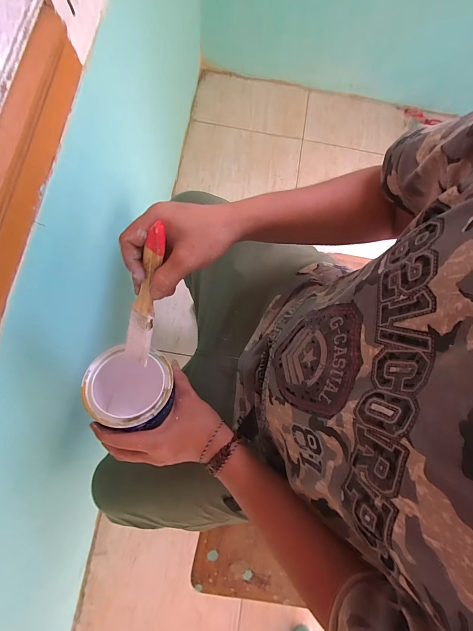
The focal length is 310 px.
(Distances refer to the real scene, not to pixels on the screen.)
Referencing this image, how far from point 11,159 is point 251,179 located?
818 mm

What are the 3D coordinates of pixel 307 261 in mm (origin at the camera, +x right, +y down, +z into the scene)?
(107, -81, 461)

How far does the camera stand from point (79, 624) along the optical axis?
75.8 cm

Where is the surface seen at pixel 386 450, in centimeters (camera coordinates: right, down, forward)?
(9.1, 8.2, 18.8)

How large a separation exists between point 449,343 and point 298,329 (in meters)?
0.159

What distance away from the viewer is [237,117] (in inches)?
41.03

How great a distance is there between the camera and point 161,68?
0.869 meters

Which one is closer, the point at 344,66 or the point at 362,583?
the point at 362,583

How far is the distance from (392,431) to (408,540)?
5.3 cm

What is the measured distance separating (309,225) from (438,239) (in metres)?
0.139

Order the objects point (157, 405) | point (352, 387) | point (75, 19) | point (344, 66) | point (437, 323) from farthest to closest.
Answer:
point (344, 66) → point (75, 19) → point (157, 405) → point (352, 387) → point (437, 323)

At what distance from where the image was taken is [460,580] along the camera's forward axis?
0.138m

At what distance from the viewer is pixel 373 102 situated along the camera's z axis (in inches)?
42.80

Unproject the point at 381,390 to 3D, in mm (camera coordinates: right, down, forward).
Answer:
(100, 52, 212)

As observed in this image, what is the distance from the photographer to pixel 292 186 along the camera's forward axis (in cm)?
103.1

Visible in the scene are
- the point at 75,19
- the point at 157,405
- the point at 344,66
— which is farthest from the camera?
the point at 344,66

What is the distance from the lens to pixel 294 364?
0.300 meters

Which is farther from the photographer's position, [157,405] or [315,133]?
[315,133]

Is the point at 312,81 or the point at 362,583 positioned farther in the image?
the point at 312,81

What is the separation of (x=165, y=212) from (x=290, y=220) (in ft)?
0.410

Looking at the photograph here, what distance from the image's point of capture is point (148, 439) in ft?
1.100

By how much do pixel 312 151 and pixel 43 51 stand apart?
34.13 inches

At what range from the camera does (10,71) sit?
306mm
